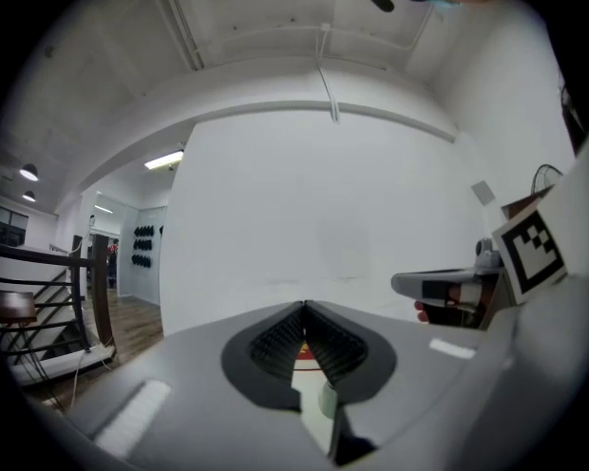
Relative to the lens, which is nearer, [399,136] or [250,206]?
[250,206]

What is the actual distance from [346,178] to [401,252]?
1.534ft

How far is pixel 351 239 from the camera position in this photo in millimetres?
631

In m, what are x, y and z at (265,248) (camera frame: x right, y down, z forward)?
(-0.131, 0.058, 0.637)

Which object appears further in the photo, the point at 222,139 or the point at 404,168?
the point at 222,139

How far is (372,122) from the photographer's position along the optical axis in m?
0.772

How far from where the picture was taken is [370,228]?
25.11 inches

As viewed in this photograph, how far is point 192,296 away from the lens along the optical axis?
0.603m

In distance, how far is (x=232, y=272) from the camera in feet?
2.040

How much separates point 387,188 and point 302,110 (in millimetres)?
769

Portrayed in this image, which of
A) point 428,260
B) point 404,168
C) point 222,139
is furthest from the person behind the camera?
point 222,139

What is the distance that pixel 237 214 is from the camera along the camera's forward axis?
2.203ft

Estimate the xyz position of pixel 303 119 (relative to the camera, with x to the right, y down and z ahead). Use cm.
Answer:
(5.6, -76.3, 78.0)

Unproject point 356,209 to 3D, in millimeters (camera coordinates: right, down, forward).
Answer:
(303, -127, 657)

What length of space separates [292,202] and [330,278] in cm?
39.2

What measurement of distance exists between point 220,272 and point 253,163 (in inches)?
23.15

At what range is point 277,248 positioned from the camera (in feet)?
2.084

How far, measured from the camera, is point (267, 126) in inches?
30.58

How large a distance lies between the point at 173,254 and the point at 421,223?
1.368 metres

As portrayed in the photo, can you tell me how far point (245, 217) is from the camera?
0.666 meters

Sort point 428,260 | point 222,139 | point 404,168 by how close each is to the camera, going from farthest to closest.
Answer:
1. point 222,139
2. point 404,168
3. point 428,260

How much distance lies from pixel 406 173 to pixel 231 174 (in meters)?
1.024
